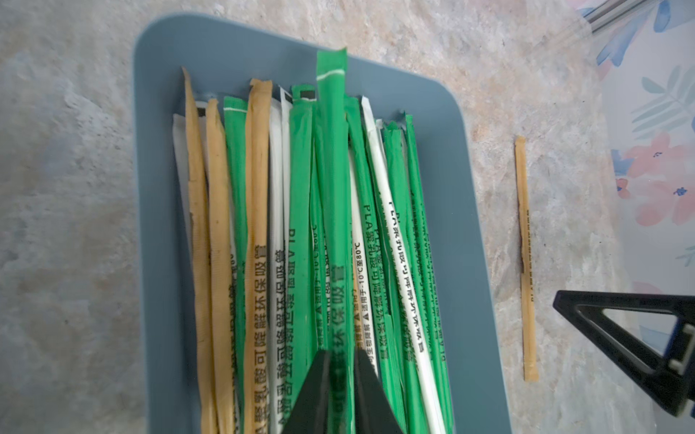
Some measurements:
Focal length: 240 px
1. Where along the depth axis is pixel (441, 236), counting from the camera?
Roughly 18.2 centimetres.
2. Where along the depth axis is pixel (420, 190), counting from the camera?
Roughly 18.0 centimetres.
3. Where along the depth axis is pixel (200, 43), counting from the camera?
Roughly 11.0 centimetres.
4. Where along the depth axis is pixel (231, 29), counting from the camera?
Roughly 10.8 centimetres.
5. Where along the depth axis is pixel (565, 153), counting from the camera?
Roughly 33.2 centimetres.
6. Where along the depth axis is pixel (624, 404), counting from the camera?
Roughly 31.0 centimetres.
